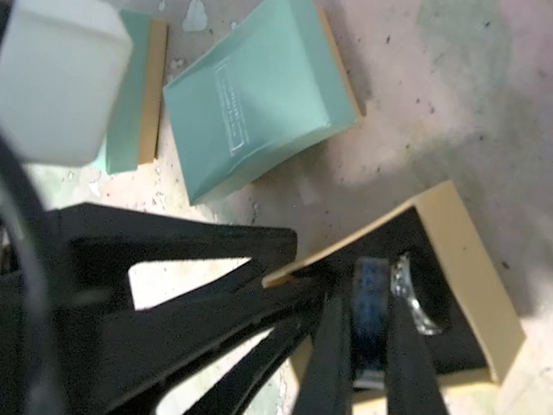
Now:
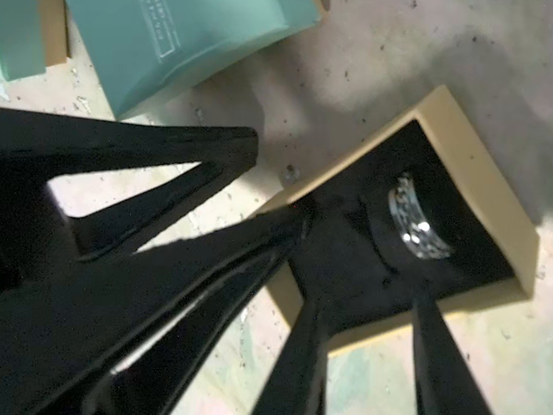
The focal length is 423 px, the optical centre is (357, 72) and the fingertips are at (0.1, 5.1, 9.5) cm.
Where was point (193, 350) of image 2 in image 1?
[229, 407]
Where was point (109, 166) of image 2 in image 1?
[178, 255]
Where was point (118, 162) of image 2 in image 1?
[185, 252]
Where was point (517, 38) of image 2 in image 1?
[516, 136]
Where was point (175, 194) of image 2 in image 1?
[227, 287]
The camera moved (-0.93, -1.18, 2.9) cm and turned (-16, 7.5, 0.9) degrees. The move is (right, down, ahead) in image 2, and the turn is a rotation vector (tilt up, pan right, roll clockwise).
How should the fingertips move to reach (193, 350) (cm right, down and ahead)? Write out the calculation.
In image 1: (229, 407)
Lens distortion: small
With the camera's turn undone = (229, 407) rotated by (16, -7.5, -0.9) degrees = (195, 258)
Disparity in y = 258 - 350 = -92 px
Pixels from centre = 258 - 72 = 186 px
Depth = (focal length * move down - pixels from centre * move ahead) / disparity = (423 * (-1.18) - 186 * 2.9) / (-92) = (-499.14 - 539.4) / (-92) = -1038.54 / (-92) = 11.3 cm
Right of the camera ~ -4.4 cm
Down from the camera ~ 6.9 cm
Offset = (right, down, depth) - fingertips = (-4.4, 6.9, 11.3) - (0.1, 5.1, 9.5) = (-4.5, 1.8, 1.8) cm
Between the fingers? no
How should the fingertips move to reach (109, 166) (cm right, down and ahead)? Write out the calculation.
In image 1: (178, 255)
Lens distortion: small, but non-square pixels can throw off triangulation
Depth by eye ~ 11.2 cm
Right of the camera ~ -6.6 cm
Down from the camera ~ 2.3 cm
Offset = (right, down, depth) - fingertips = (-6.6, 2.3, 11.2) - (0.1, 5.1, 9.5) = (-6.7, -2.8, 1.7) cm
Between the fingers? no
